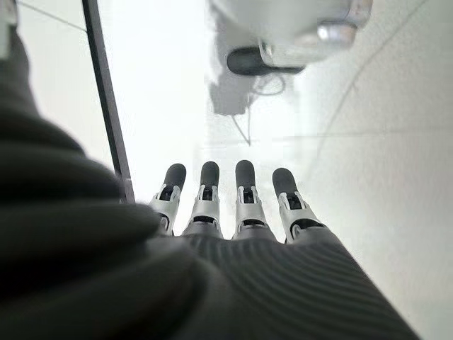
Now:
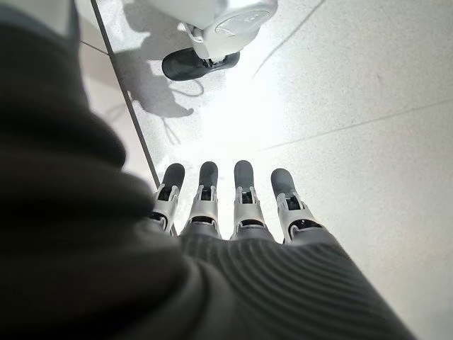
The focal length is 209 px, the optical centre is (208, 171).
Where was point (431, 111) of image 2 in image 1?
[426, 137]
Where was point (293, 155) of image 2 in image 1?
[260, 156]
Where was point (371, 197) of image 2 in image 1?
[339, 219]
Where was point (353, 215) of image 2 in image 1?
hidden
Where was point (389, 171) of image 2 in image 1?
[364, 194]
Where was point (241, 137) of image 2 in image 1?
[211, 128]
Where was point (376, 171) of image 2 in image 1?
[348, 191]
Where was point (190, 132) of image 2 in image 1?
[166, 115]
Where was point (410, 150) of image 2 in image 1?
[393, 177]
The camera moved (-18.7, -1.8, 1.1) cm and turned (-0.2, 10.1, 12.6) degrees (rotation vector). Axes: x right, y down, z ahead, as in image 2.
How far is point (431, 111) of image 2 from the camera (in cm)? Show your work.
In image 1: (426, 137)
Lens distortion: too large to triangulate
Estimated depth ≈ 48.9 cm
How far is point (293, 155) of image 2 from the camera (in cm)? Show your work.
In image 1: (260, 156)
Lens distortion: small
Without the rotation = (260, 156) rotated by (0.2, -10.1, -12.6) degrees = (218, 149)
Parallax in x = 218 - 293 = -75 px
Pixels from centre = 218 - 208 = 10 px
Depth = (focal length · move right - pixels from centre · move ahead) / parallax = (209 · (-18.7) - 10 · 1.1) / (-75) = (-3908.3 - 11) / (-75) = -3919.3 / (-75) = 52.3 cm
